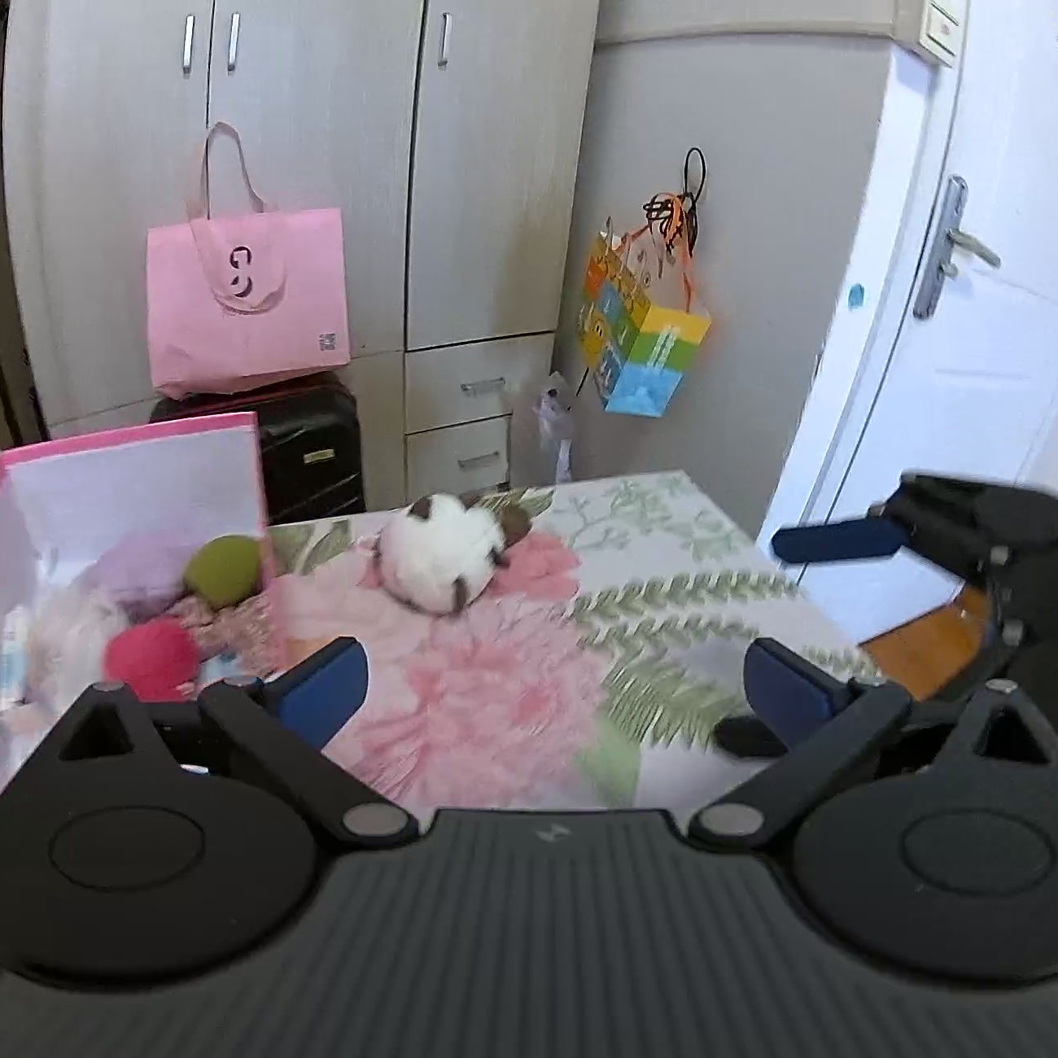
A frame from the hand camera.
Could you estimate how far the red plush is from the camera, in centimetres? Round it. Reply in plain English. Depth: 26 cm.
Give your best guess for how wide the round white plush toy at (x=440, y=553) is. In centimetres, please. Round it. Reply in plain English. roughly 7 cm
Kindly provide the distance between the round white plush toy at (x=440, y=553) and the red plush at (x=155, y=655). In centimetres, please. Round it. Reply in plain English. The distance is about 18 cm.
Which is the more distant of the round white plush toy at (x=440, y=553) and the green sponge? Reply in plain English. It's the round white plush toy.
What is the true 3D distance from the pink box at (x=51, y=504) to the green sponge at (x=223, y=570), in centimetres? Round it. Reply in plain English. That's roughly 17 cm.
